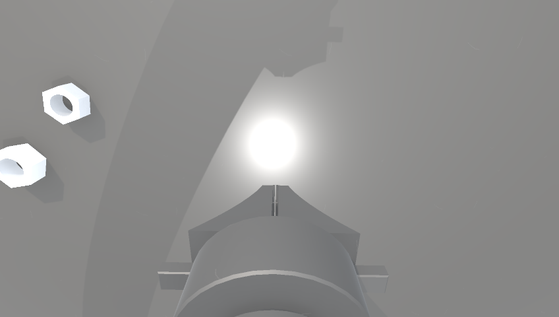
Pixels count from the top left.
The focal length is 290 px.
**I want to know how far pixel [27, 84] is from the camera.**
About 27.9 cm.

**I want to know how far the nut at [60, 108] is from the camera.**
About 28.1 cm.

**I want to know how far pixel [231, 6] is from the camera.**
About 25.2 cm.

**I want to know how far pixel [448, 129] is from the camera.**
About 29.4 cm.

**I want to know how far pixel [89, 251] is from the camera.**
About 36.0 cm.

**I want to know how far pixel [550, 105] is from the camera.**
About 28.4 cm.

